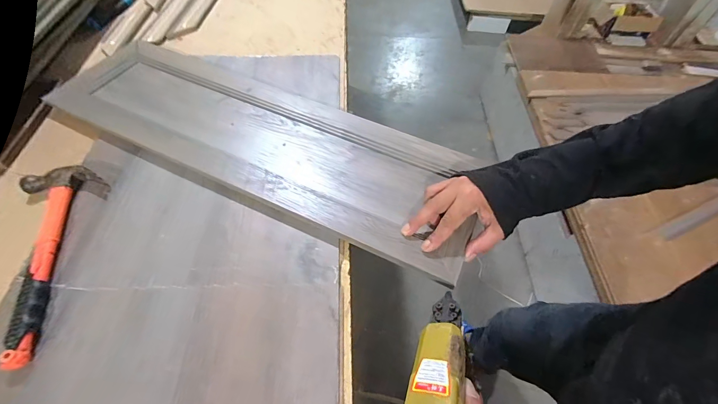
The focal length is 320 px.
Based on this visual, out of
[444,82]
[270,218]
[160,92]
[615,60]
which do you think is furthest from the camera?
[444,82]

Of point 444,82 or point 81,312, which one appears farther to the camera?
point 444,82

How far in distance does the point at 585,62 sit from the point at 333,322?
1840mm

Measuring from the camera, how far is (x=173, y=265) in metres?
0.386

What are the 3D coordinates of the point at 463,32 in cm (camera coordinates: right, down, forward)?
(71.5, -116.0, 221.0)

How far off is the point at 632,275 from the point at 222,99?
1.157m

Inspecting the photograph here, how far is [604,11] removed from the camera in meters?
1.680

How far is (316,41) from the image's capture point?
0.654m

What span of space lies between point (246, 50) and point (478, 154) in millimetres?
1296

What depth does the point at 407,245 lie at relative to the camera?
39.1 centimetres

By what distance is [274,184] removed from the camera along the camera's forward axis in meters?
0.430

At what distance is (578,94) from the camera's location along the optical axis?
134.5 cm

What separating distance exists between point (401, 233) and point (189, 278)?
0.839 ft

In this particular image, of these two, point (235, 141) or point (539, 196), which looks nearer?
point (539, 196)

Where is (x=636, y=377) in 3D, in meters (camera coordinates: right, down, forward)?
(0.261, 0.166, 0.306)

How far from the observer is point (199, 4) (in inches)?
27.37

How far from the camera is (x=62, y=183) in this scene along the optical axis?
0.420m

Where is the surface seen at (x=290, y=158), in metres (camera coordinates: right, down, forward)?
(-0.099, -0.063, 0.470)

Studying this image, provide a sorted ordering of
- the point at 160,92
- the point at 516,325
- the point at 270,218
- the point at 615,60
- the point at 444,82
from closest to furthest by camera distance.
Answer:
the point at 270,218 → the point at 160,92 → the point at 516,325 → the point at 615,60 → the point at 444,82

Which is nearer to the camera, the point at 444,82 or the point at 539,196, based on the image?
the point at 539,196

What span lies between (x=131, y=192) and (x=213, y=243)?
14.5 cm

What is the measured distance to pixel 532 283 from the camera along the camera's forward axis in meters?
1.277

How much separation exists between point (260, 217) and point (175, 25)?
1.638 ft
